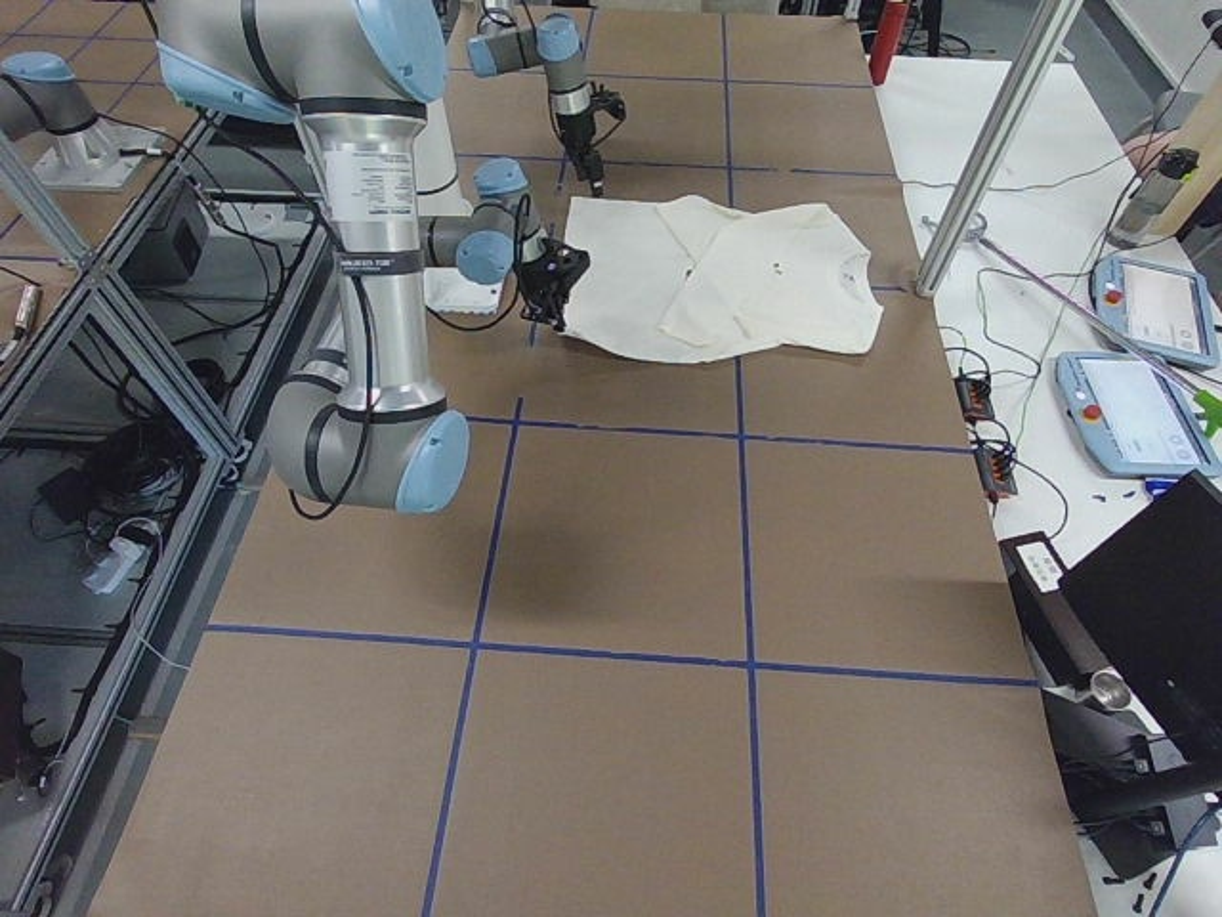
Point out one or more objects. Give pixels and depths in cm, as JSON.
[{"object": "red fire extinguisher", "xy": [883, 56], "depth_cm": 206.1}, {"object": "aluminium frame post", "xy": [1047, 35], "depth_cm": 102.5}]
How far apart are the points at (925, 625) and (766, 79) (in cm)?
155.8
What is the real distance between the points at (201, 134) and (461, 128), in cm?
72.5
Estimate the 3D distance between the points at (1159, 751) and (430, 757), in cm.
100.3
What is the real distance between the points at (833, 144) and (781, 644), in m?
1.317
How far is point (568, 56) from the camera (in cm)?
130.3
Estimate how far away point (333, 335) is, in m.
0.886
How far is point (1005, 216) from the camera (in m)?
1.761
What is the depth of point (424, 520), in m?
1.141
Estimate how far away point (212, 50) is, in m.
0.631
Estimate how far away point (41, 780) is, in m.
1.570
